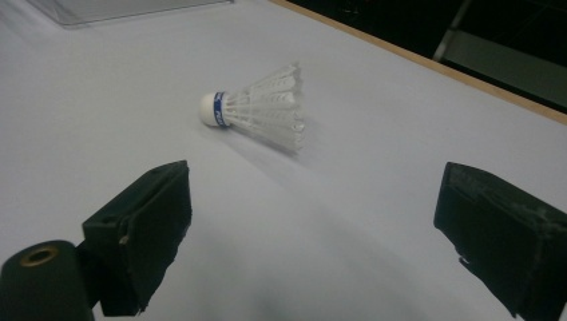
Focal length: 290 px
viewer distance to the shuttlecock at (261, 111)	19.9 centimetres
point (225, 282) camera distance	14.5 centimetres
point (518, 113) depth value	32.6 centimetres
